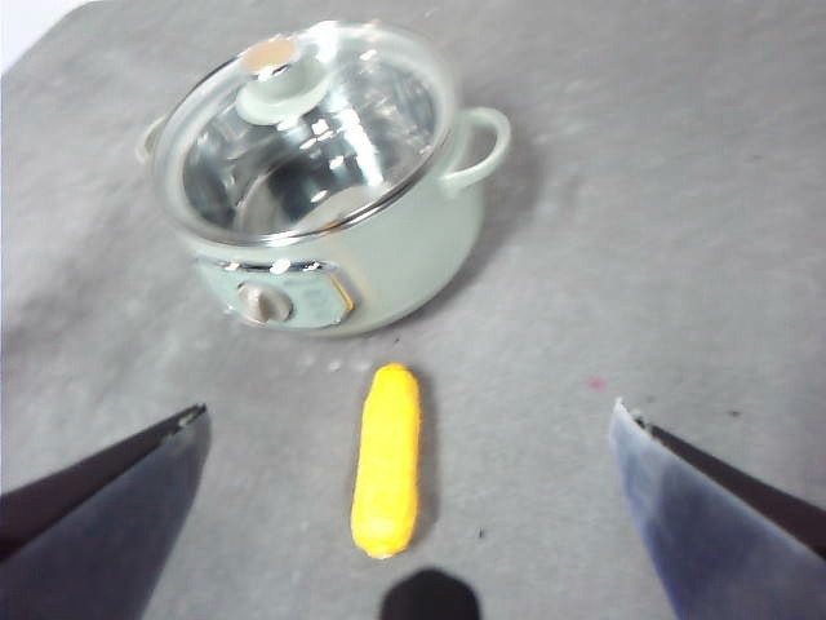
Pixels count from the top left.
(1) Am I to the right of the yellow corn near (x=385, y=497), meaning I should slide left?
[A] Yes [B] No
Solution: [A]
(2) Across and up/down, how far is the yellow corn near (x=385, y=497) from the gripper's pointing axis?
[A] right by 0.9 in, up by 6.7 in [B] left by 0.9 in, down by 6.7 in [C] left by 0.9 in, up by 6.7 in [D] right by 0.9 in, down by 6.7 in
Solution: [B]
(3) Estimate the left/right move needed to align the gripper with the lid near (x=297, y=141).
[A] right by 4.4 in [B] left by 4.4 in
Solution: [B]
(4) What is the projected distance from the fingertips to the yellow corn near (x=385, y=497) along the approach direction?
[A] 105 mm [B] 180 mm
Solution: [B]
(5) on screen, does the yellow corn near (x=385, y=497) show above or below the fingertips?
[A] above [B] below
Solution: [B]
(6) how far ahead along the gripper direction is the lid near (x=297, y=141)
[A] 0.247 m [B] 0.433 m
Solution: [B]
